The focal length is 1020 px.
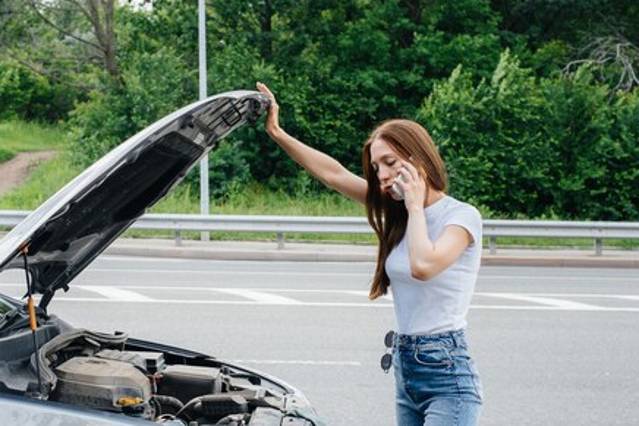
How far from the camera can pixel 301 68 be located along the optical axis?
96.3 feet

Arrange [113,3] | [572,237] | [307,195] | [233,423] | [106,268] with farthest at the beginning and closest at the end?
[113,3] → [307,195] → [572,237] → [106,268] → [233,423]

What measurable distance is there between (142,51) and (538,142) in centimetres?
1196

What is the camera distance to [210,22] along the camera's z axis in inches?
1168

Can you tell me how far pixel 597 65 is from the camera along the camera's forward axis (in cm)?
2948

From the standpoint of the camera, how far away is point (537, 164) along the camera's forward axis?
996 inches

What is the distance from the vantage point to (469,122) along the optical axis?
82.5 ft

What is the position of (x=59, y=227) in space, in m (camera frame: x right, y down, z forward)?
(-0.85, 0.05, 3.30)

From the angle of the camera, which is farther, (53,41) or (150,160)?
(53,41)

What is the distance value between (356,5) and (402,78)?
3602mm

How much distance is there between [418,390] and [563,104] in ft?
76.8

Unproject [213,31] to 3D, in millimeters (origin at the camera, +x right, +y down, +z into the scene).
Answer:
(-3088, -5275, 29762)

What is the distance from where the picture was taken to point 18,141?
32016 millimetres

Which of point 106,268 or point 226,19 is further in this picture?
point 226,19

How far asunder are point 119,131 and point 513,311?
1795cm

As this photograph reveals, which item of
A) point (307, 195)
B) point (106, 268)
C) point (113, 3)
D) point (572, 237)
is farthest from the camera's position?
point (113, 3)

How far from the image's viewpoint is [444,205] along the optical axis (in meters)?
3.45

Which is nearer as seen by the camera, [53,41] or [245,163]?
[245,163]

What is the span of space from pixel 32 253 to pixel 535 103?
76.5ft

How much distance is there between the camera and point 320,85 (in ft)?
96.0

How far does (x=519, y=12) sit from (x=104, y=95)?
13.4 meters

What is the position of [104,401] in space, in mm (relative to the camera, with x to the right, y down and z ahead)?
(-642, 565, 3019)

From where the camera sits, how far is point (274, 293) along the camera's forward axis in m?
12.4
